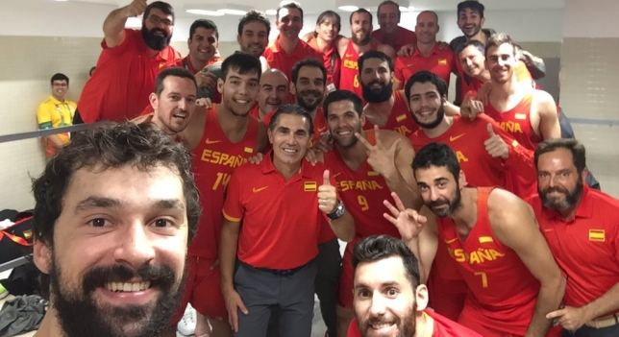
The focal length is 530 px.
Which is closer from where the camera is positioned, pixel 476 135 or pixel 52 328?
pixel 52 328

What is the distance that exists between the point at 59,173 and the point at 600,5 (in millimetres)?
4603

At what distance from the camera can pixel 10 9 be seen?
6320 millimetres

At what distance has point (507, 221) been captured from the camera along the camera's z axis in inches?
95.0

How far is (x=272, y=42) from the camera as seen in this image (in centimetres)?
480

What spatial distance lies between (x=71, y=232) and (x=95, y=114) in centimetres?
274

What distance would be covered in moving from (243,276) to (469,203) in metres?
1.25

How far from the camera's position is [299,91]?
3660 millimetres

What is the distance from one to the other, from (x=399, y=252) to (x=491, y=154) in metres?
1.11

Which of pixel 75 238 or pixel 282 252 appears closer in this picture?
pixel 75 238

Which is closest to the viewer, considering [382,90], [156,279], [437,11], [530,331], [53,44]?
[156,279]

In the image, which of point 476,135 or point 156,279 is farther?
point 476,135

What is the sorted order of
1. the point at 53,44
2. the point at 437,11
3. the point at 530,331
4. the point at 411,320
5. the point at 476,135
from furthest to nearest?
the point at 437,11 > the point at 53,44 > the point at 476,135 > the point at 530,331 > the point at 411,320

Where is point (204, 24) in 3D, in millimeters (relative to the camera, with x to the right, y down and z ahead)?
(-793, -1087, 3967)

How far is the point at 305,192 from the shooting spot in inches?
111

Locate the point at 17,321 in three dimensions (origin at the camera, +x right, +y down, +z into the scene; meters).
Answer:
(-2.11, 1.10, 3.80)

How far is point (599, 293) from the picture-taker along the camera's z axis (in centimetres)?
250

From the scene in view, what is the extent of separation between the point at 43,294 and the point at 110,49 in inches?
103

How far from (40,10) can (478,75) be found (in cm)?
556

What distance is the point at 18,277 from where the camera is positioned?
431cm

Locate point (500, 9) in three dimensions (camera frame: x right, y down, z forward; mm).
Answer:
(2946, -2464, 8125)

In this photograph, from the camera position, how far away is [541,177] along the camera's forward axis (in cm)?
258

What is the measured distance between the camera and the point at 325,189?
2.58 m
